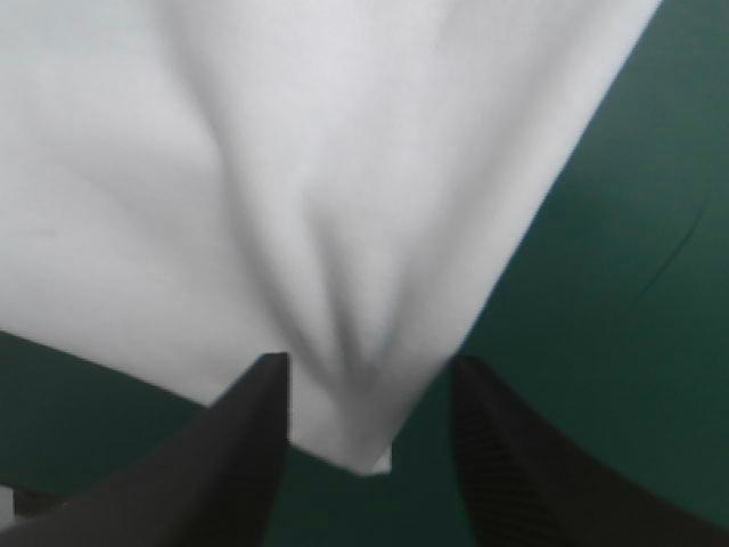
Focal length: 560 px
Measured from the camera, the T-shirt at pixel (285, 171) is 147 millimetres away.
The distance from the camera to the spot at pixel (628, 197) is 147 millimetres.
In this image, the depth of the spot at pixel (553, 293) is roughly 158 millimetres.
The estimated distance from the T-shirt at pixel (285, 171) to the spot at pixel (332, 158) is 13 millimetres.
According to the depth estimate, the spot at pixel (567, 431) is 173 millimetres from the camera.
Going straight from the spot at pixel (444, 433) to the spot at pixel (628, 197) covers 88 millimetres.
